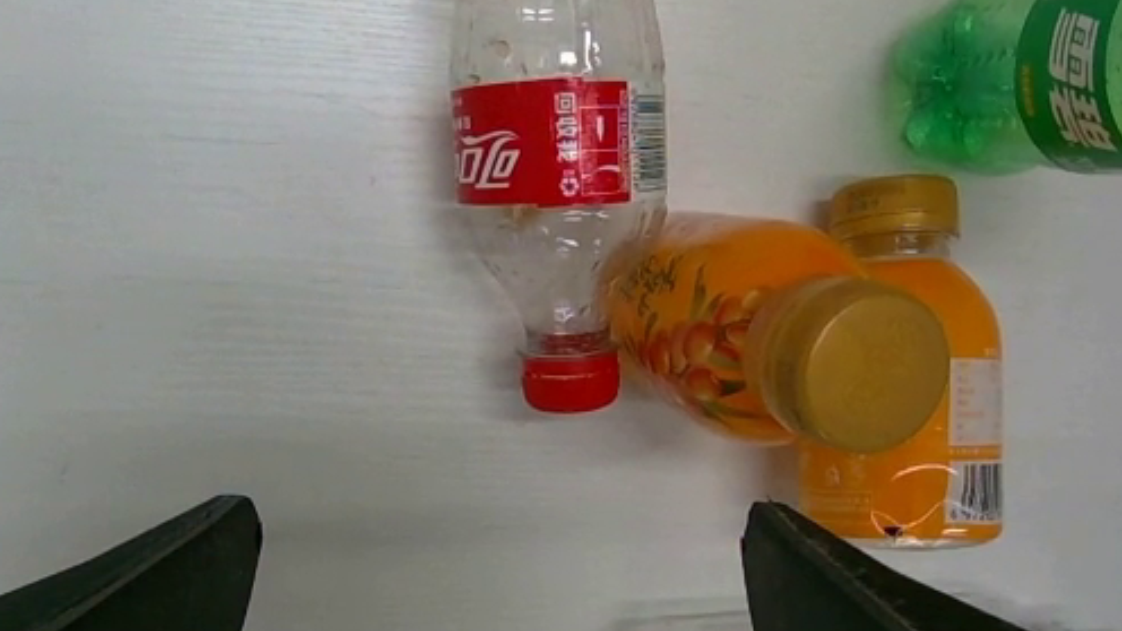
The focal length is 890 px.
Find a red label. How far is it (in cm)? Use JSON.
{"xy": [537, 141], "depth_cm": 22.6}
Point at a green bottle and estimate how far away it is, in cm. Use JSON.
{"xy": [1120, 59], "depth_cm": 21.2}
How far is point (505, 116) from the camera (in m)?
0.23
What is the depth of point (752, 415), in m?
0.23
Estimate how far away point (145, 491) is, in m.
0.28
